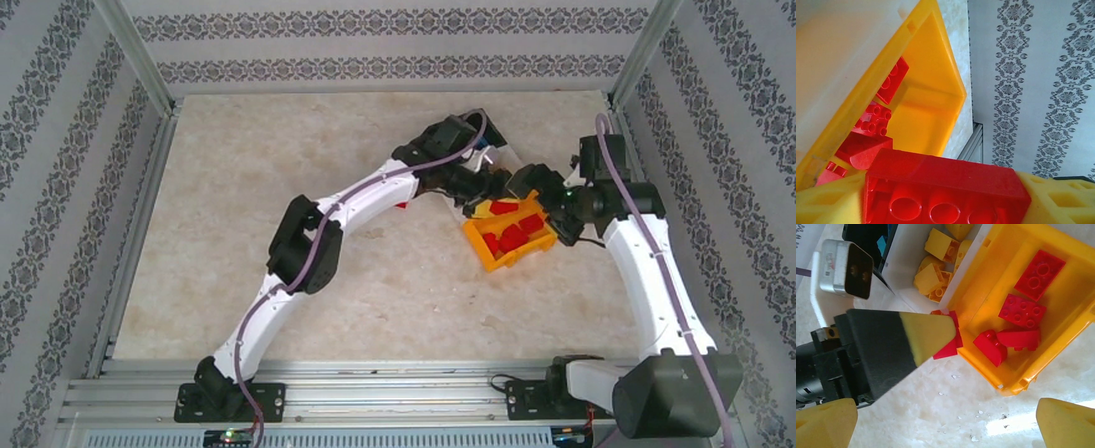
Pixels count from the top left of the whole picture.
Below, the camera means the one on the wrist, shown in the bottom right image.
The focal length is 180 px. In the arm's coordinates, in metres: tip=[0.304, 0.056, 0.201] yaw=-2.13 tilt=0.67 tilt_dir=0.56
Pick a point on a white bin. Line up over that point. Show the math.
White bin: pixel (905, 268)
Going straight down, the gripper lands at: (1021, 348)
Gap right in the picture ≈ -0.173 m
Gap up in the picture ≈ 0.108 m
Picture right, in the arm's axes = (cos(yaw), sin(yaw)) = (cos(-2.13), sin(-2.13)) = (-0.531, -0.848)
Picture up, in the arm's axes = (-sin(yaw), cos(yaw)) = (0.848, -0.531)
Move = gap right · picture right + gap up · picture up = -0.173 · (-0.531, -0.848) + 0.108 · (0.848, -0.531) = (0.183, 0.089) m
New position = tip + move = (0.304, 0.056) + (0.183, 0.089) = (0.487, 0.145) m
Length of the move = √(0.183² + 0.089²) = 0.203 m
Already lined up (within 0.02 m)? 0.203 ≥ 0.02, so no
